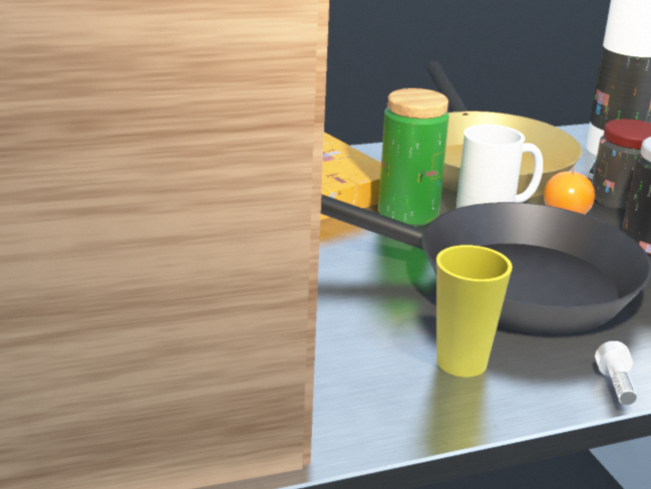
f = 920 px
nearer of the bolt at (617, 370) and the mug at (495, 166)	the bolt
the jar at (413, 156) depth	107.1 cm
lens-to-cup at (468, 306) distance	80.2 cm
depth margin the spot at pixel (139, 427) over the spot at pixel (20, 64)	13.8 cm
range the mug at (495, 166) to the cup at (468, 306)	31.0 cm
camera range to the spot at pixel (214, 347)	65.1 cm
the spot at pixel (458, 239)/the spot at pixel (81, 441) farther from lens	the spot at pixel (458, 239)
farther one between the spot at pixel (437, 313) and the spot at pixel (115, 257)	the spot at pixel (437, 313)
